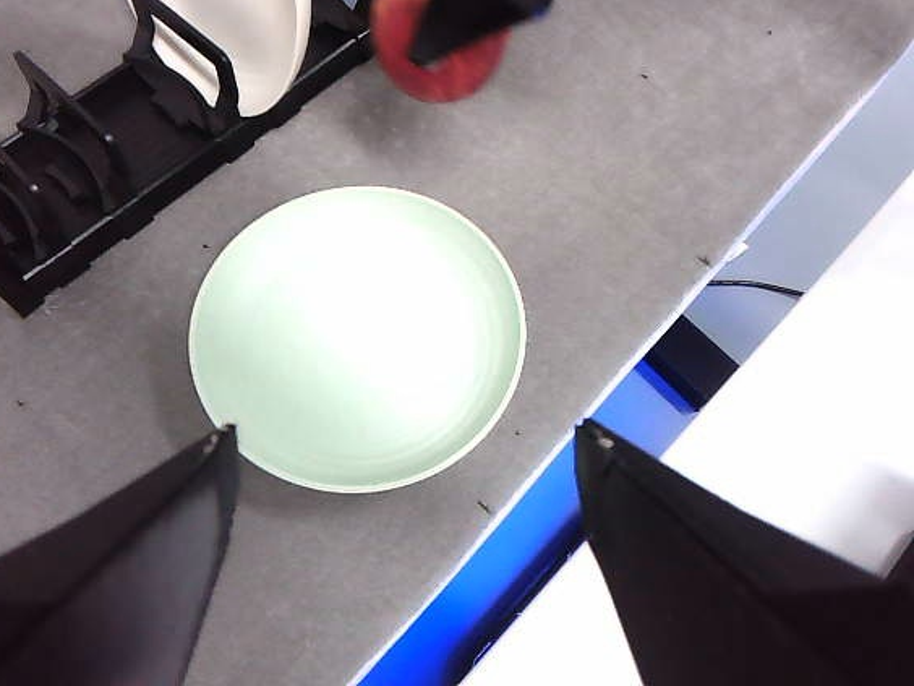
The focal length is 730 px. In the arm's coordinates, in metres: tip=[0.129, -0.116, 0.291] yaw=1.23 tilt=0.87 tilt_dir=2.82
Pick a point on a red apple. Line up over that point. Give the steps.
Red apple: pixel (448, 78)
Spot straight below the gripper: (423, 625)
Error right in the picture: about 0.020 m
Error up in the picture: about 0.306 m
Picture right, in the arm's axes = (cos(yaw), sin(yaw)) = (cos(1.23), sin(1.23)) = (0.334, 0.942)
Picture up, in the arm's axes = (-sin(yaw), cos(yaw)) = (-0.942, 0.334)
Move = error right * picture right + error up * picture up = 0.020 * (0.334, 0.942) + 0.306 * (-0.942, 0.334) = (-0.282, 0.121) m
Goal = tip + move = (0.129, -0.116) + (-0.282, 0.121) = (-0.153, 0.005) m
Distance to move = sqrt((-0.282)^2 + 0.121^2) = 0.307 m
Lined up already (within 0.02 m)? 0.307 >= 0.02, so no
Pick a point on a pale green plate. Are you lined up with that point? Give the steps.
Pale green plate: pixel (358, 336)
Spot straight below the gripper: (423, 625)
Error right in the picture: about -0.039 m
Error up in the picture: about 0.162 m
Picture right, in the arm's axes = (cos(yaw), sin(yaw)) = (cos(1.23), sin(1.23)) = (0.334, 0.942)
Picture up, in the arm's axes = (-sin(yaw), cos(yaw)) = (-0.942, 0.334)
Move = error right * picture right + error up * picture up = -0.039 * (0.334, 0.942) + 0.162 * (-0.942, 0.334) = (-0.166, 0.017) m
Goal = tip + move = (0.129, -0.116) + (-0.166, 0.017) = (-0.037, -0.099) m
Distance to move = sqrt((-0.166)^2 + 0.017^2) = 0.167 m
Lined up (within 0.02 m)? 0.167 >= 0.02, so no
